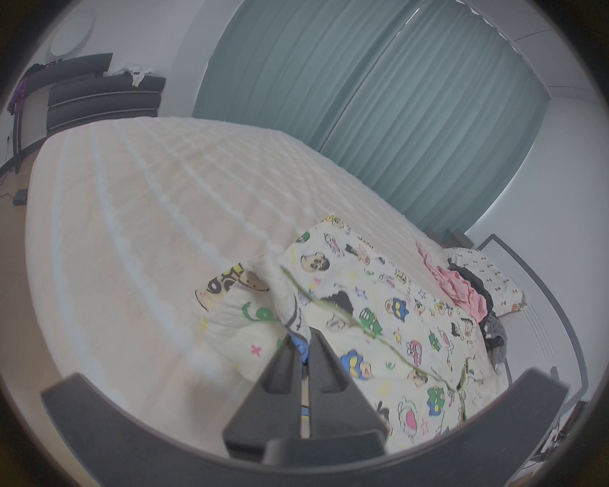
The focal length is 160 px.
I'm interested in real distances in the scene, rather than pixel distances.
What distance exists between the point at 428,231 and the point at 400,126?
103.8cm

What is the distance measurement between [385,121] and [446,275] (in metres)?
1.26

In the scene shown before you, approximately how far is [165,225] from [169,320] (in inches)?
4.53

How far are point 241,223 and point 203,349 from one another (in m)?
0.17

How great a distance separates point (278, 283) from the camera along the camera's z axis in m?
0.09

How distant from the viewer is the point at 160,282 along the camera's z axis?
11.9 centimetres

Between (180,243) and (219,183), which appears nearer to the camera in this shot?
(180,243)

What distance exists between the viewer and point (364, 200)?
0.76 meters

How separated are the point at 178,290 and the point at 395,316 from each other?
31.0 cm

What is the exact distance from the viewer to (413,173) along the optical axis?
3.973ft

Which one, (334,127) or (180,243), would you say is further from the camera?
(334,127)

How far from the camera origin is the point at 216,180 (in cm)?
27.3

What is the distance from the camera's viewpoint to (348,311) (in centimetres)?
19.2

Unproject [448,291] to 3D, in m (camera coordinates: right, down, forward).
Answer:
(0.542, 0.180, 0.481)

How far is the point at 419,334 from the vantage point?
23.9 cm

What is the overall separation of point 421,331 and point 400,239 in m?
0.45

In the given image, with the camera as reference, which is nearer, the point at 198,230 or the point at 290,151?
the point at 198,230

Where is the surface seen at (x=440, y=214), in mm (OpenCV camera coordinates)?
(1357, -297, 1331)

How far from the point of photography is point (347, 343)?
0.16 meters

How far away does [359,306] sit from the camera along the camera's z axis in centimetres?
21.6

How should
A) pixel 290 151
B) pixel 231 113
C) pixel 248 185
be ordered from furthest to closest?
1. pixel 231 113
2. pixel 290 151
3. pixel 248 185

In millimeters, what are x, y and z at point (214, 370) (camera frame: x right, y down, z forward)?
(-70, 98, 98)

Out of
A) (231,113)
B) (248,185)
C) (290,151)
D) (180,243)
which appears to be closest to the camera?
(180,243)
